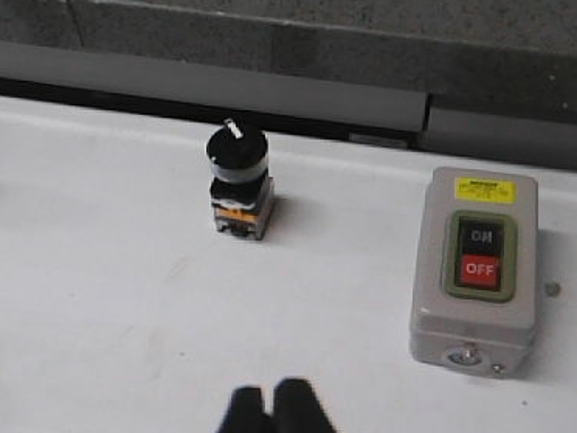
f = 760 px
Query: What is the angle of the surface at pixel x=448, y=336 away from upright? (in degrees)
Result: 4
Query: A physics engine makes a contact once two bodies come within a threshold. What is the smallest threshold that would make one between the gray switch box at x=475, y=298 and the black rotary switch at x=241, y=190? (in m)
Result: 0.087
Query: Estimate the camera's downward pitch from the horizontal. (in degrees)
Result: 51
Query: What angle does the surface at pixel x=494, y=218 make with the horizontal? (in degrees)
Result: 5
